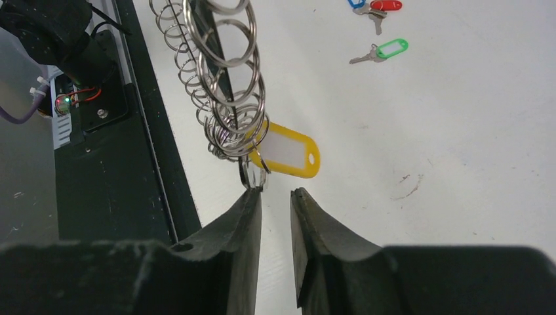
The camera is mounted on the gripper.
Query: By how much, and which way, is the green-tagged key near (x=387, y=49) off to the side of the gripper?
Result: right by 15.5 centimetres
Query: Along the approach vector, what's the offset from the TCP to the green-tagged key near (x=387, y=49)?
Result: 29.2 centimetres
